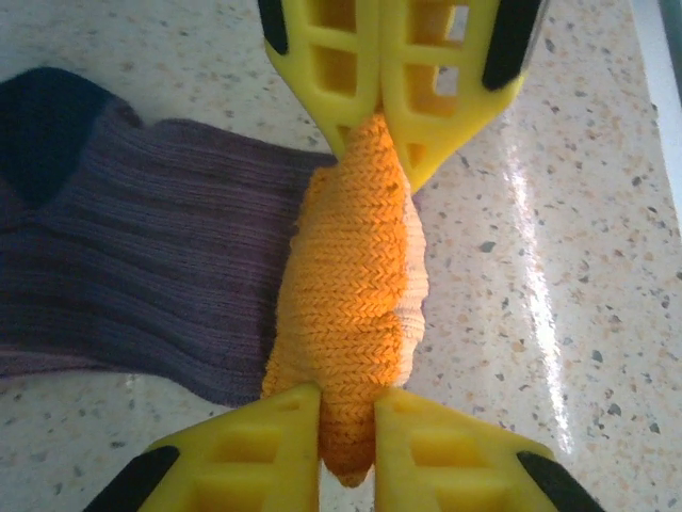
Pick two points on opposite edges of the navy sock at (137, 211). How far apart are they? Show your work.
True size: about 8.0 cm
Endpoints: (88, 368), (167, 120)
Size in the image = sqrt((167 - 88)^2 + (368 - 120)^2) = 260 px
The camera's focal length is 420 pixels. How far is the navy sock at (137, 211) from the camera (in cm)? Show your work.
Distance from the camera = focal length * true size / size in the image = 420 * 8.0 / 260 = 12.9 cm
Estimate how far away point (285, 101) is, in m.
0.14
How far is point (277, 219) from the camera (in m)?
0.12
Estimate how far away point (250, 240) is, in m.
0.12
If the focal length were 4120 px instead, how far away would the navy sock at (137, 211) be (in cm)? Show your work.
Distance from the camera = focal length * true size / size in the image = 4120 * 8.0 / 260 = 126.8 cm
